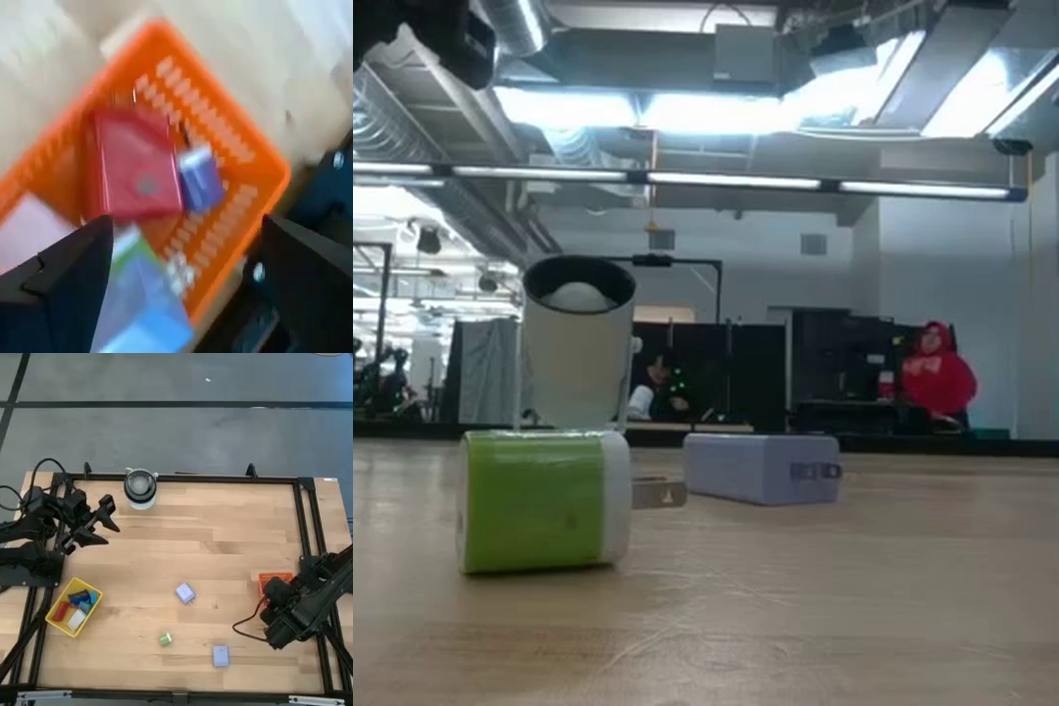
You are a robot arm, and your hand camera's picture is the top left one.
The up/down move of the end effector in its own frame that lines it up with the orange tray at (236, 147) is 0.6 cm up.
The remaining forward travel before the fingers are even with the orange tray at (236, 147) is 8.2 cm.
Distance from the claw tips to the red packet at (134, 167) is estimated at 5.3 cm.
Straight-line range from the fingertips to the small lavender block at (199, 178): 7.4 cm.
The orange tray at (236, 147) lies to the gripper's right.
